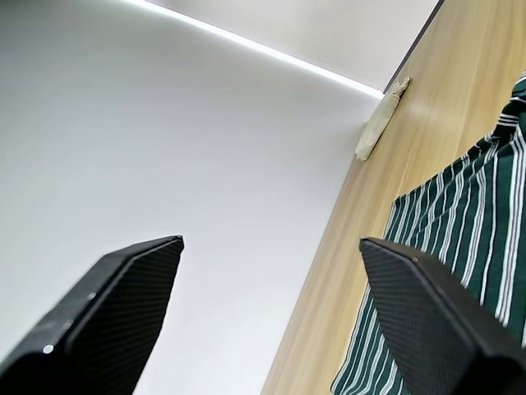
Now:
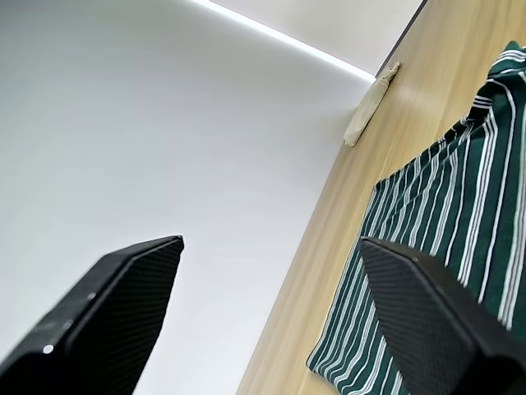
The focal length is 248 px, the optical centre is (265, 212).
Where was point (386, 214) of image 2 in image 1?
[409, 231]
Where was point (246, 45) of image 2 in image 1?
[255, 66]
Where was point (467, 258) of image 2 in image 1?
[507, 283]
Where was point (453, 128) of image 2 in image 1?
[476, 145]
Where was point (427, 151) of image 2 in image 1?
[450, 167]
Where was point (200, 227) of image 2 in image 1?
[213, 244]
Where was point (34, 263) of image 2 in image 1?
[50, 283]
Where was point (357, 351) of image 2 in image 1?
[387, 380]
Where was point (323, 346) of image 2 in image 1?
[348, 370]
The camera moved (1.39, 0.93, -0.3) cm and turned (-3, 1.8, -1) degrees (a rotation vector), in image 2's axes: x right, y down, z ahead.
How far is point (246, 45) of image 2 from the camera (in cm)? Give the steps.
Same point in image 1: (255, 66)
Lens distortion: small
Corrected for the turn = (255, 66) rotated by (3, -1.8, 1) degrees = (249, 47)
Disparity in x = 249 − 246 = 3 px, too small to triangulate
Depth by eye ≈ 87.2 cm
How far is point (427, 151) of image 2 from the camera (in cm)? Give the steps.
Same point in image 1: (450, 167)
Lens distortion: small
Corrected for the turn = (450, 167) rotated by (3, -1.8, 1) degrees = (441, 158)
Disparity in x = 441 − 427 = 14 px
Pixels from centre = 441 − 265 = 176 px
Depth = (focal length × move right − pixels from centre × move ahead) / disparity = (248 × 1.39 − 176 × (-0.3)) / 14 = (344.72 − (-52.8)) / 14 = 397.52 / 14 = 28.4 cm
